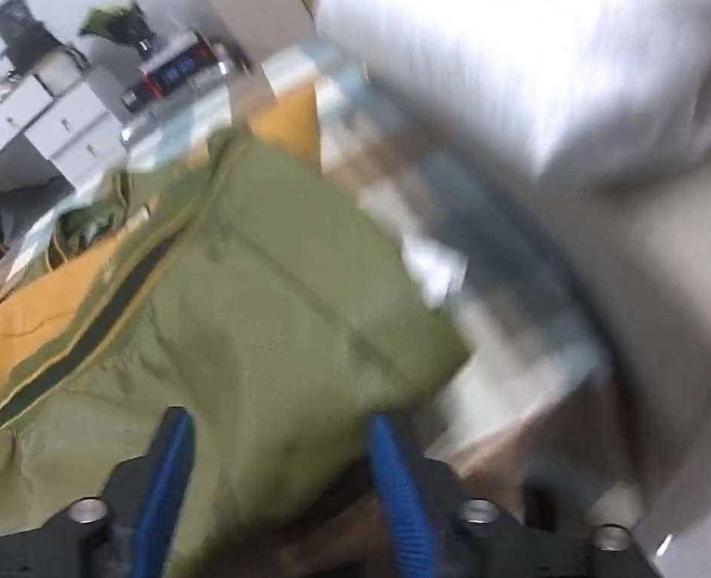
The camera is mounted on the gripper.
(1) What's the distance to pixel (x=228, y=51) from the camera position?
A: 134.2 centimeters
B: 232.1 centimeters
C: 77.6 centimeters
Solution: A
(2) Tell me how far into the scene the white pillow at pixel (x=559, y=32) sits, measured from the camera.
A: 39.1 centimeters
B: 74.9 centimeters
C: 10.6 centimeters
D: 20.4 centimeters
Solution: C
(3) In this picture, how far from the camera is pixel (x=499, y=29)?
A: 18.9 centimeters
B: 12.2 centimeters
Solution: B
